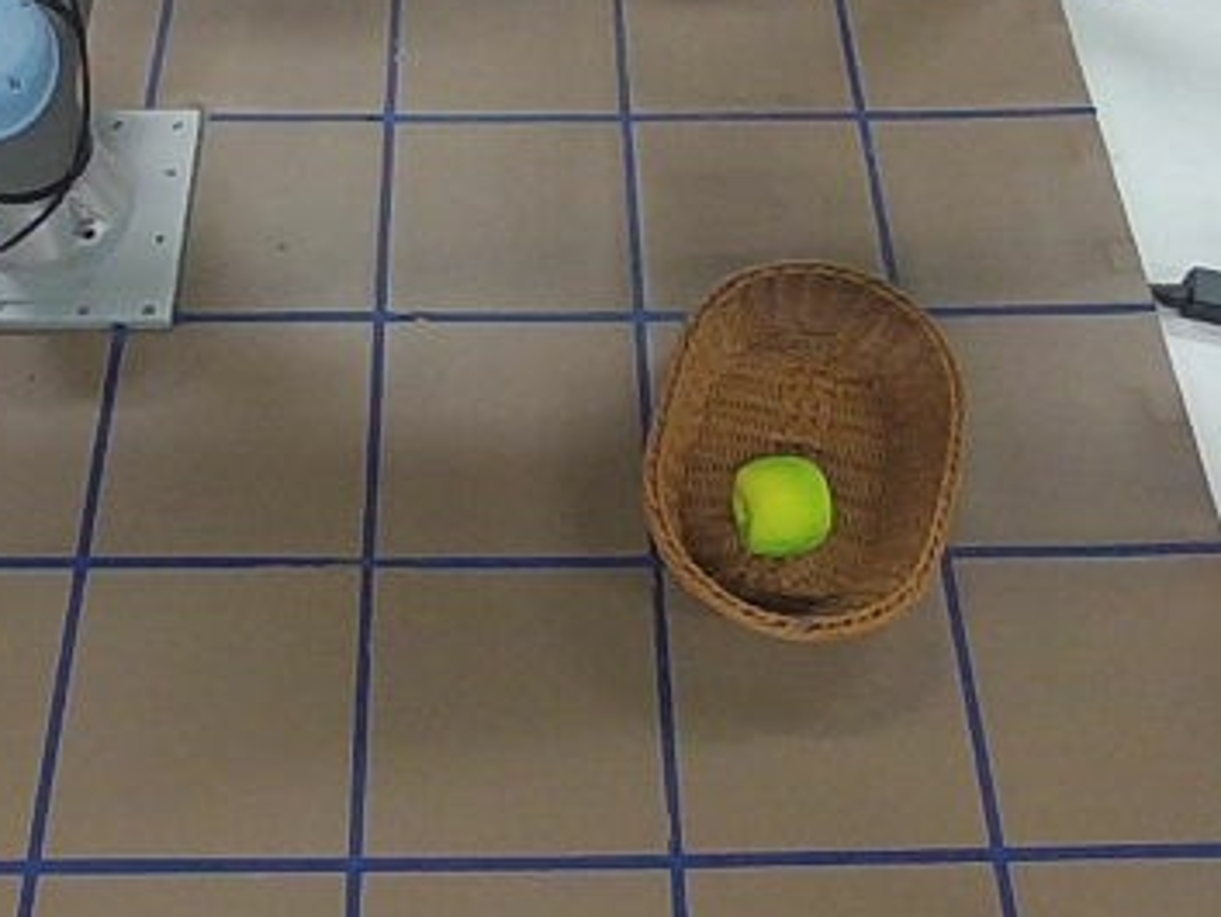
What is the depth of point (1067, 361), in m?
1.152
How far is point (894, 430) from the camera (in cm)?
109.6
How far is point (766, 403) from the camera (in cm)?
111.5
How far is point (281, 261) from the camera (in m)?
1.218
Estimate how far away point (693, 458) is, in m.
1.087
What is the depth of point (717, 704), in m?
1.005
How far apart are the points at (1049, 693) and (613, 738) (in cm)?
34.7
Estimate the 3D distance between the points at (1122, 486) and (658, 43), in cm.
63.5
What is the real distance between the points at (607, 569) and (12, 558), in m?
0.499
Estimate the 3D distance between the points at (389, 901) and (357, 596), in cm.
23.8
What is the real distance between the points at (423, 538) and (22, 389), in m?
0.396
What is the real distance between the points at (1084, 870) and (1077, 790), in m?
0.058
